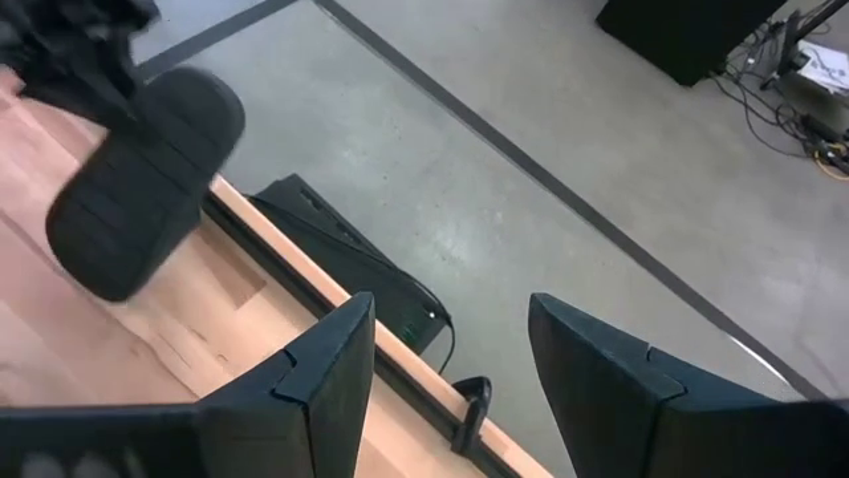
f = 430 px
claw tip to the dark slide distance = 33.8 cm
